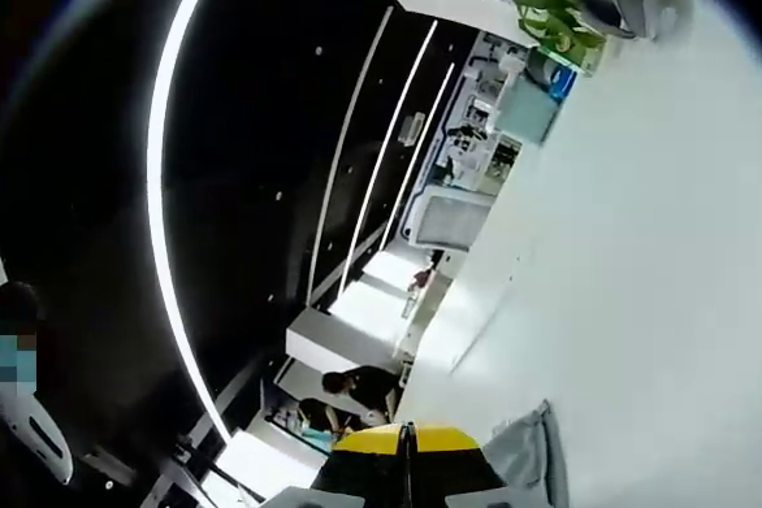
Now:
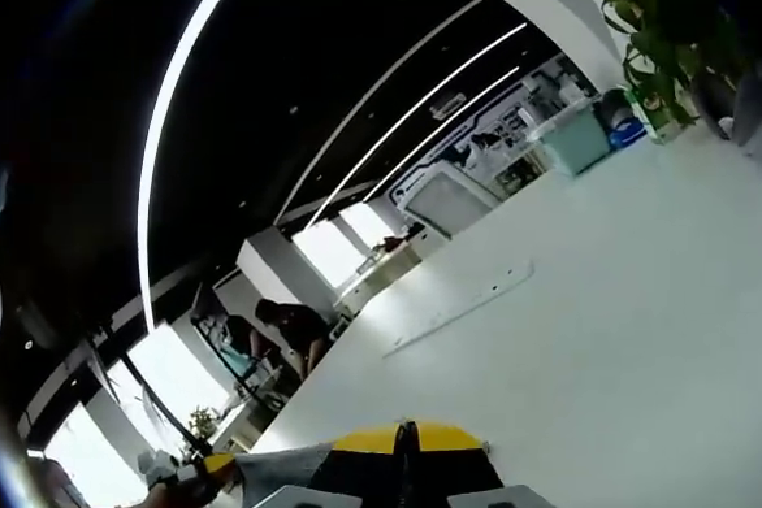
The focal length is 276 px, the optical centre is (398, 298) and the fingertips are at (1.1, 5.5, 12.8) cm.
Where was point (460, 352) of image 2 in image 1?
[505, 352]
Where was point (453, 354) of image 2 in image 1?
[500, 355]
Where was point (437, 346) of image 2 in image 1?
[485, 353]
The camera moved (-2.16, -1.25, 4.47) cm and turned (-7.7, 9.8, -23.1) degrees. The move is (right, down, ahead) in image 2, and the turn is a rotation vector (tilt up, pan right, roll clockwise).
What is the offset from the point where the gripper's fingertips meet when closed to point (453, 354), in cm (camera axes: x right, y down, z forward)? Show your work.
In image 1: (500, 355)
Lens distortion: too large to triangulate
Depth ~ 31.2 cm
Right of the camera ~ 6.3 cm
Down from the camera ~ 6.5 cm
Offset = (right, down, depth) - fingertips = (6.3, 6.5, 31.2) - (1.1, 5.5, 12.8) = (5.2, 1.0, 18.4) cm
Between the fingers? no
